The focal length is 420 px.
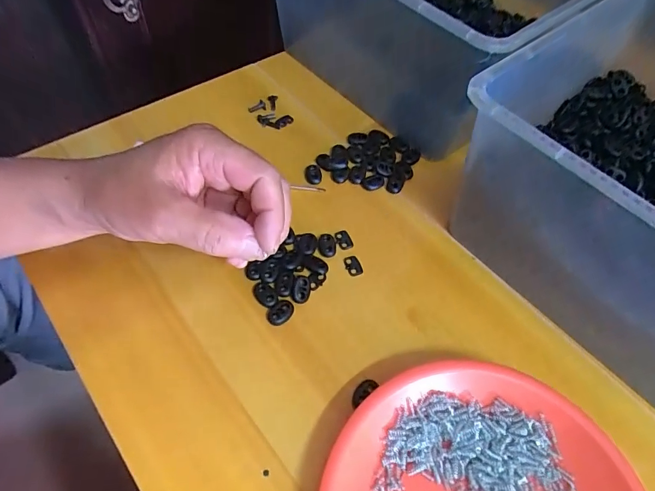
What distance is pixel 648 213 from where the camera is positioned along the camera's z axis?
21.7 centimetres

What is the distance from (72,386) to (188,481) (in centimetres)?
60.1

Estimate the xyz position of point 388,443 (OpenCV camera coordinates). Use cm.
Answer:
(3.9, 12.7, 26.7)

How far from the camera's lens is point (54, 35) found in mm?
499

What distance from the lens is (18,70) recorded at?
517 mm

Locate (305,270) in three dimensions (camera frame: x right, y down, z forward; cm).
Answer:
(-1.8, 2.0, 33.8)

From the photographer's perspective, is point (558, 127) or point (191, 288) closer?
point (191, 288)

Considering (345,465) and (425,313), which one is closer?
(345,465)

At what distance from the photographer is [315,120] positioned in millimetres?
470

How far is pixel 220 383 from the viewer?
0.289 meters

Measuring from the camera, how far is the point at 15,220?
0.840 ft

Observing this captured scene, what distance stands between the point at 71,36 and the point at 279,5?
25.5 centimetres

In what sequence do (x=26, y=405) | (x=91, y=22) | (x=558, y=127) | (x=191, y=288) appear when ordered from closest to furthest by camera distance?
(x=191, y=288) < (x=558, y=127) < (x=91, y=22) < (x=26, y=405)

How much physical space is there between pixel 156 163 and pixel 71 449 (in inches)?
26.77

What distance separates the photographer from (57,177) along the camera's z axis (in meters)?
0.244

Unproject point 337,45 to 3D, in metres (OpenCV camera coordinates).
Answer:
(0.014, -0.270, 0.559)

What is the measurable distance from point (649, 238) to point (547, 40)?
17.1 centimetres

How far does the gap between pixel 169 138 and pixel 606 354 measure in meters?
0.340

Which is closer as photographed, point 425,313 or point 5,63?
point 425,313

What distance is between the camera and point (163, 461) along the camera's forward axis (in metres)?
0.262

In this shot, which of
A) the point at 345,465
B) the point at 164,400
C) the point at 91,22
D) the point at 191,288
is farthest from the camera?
the point at 91,22

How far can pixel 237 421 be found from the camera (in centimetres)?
27.8

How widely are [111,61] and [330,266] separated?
16.39 inches
